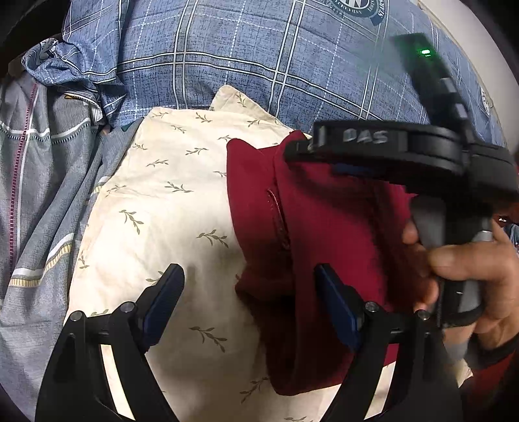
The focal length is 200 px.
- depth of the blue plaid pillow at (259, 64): 8.7 in
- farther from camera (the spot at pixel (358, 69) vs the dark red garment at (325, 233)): the spot at pixel (358, 69)
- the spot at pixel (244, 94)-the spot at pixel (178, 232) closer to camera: the spot at pixel (178, 232)
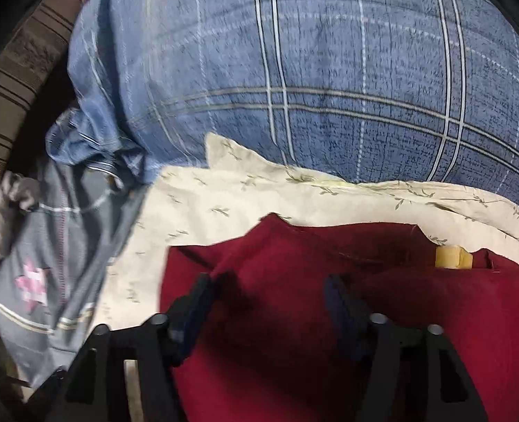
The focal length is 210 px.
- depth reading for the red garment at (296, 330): 4.1 in
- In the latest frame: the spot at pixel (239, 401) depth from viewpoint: 3.2 in
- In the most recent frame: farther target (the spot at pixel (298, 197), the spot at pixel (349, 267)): the spot at pixel (298, 197)
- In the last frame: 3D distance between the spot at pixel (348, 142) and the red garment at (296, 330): 5.9 in
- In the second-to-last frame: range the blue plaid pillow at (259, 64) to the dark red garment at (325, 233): 9.3 in
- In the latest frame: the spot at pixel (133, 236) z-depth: 9.0 in
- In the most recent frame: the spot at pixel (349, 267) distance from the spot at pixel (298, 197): 3.0 in
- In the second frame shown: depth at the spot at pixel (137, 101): 9.0 in
